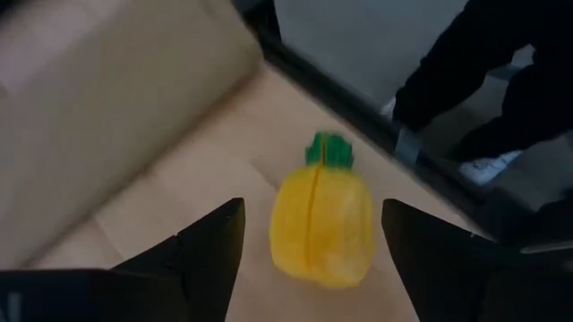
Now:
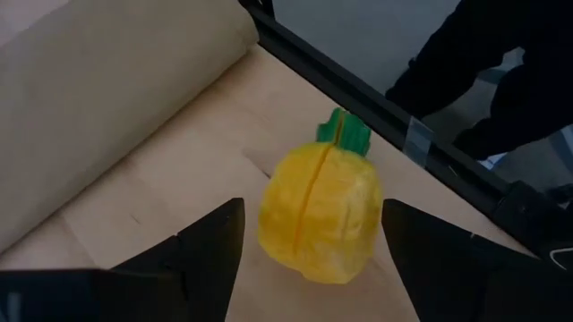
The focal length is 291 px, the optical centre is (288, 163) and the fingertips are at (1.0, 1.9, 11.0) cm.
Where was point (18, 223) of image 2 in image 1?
[58, 223]
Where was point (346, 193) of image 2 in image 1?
[341, 207]
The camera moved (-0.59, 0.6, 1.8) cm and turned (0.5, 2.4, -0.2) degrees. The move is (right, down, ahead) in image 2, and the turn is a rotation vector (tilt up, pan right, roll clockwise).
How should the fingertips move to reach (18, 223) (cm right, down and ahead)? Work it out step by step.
In image 1: (58, 223)
Lens distortion: small
Corrected for the turn = (58, 223) rotated by (-0.5, -2.4, 0.2) degrees = (37, 227)
Parallax in x = 37 - 18 = 19 px
Pixels from centre = 37 - 288 = -251 px
Depth = (focal length * move right - pixels from centre * move ahead) / parallax = (291 * (-0.59) - (-251) * 1.8) / 19 = (-171.69 - (-451.8)) / 19 = 280.11 / 19 = 14.7 cm
Right of the camera ≈ -13.8 cm
Down from the camera ≈ 3.0 cm
From the fingertips = (right, down, depth) - fingertips = (-13.8, 3.0, 14.7) - (1.0, 1.9, 11.0) = (-14.8, 1.1, 3.7) cm
Between the fingers? no
